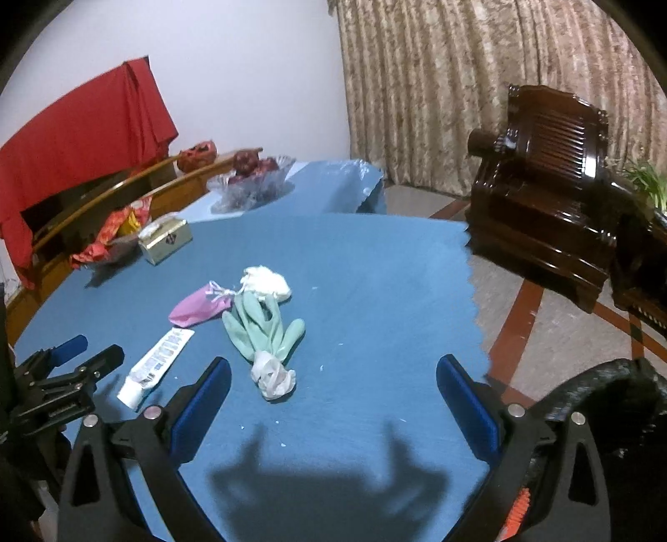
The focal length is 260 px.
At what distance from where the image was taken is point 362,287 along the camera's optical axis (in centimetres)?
32.0

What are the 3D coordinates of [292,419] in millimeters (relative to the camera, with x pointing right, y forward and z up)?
(-35, 197, -115)

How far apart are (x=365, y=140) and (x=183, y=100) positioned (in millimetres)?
1698

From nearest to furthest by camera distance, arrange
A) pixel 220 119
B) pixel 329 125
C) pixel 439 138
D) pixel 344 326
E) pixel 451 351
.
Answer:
pixel 451 351, pixel 344 326, pixel 220 119, pixel 439 138, pixel 329 125

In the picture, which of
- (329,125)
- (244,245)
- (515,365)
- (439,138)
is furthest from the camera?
(329,125)

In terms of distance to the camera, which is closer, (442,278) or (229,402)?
(229,402)

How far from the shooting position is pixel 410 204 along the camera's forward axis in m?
1.796

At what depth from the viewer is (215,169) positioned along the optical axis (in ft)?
4.014

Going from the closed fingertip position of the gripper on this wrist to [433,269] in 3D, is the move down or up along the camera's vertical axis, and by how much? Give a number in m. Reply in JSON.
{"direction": "up", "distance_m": 0.057}

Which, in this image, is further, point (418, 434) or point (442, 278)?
point (442, 278)

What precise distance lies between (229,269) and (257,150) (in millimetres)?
1258

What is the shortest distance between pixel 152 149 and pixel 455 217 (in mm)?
1855

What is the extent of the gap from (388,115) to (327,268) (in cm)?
218.2

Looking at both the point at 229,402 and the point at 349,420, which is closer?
the point at 349,420

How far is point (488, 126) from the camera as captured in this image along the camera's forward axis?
135.2 cm

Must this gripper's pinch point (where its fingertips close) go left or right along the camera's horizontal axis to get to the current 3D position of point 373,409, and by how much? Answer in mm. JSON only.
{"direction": "right", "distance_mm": 32}

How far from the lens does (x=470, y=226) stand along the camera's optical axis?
1121 millimetres

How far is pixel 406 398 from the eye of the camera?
7.82 inches

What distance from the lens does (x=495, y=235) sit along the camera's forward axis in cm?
102.9

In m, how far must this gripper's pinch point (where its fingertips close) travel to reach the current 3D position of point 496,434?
0.088

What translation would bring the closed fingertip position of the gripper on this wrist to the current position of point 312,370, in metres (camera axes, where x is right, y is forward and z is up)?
(-0.021, 0.106, -0.045)

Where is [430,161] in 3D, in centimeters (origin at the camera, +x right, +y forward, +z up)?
(81.7, 188.4, 104.3)

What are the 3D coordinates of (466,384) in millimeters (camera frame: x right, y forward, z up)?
(50, 82, -38)

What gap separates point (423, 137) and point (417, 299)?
2.059 metres

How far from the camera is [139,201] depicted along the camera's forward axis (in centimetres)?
58.0

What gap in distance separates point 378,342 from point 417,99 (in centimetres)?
218.3

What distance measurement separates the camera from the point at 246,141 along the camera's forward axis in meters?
1.644
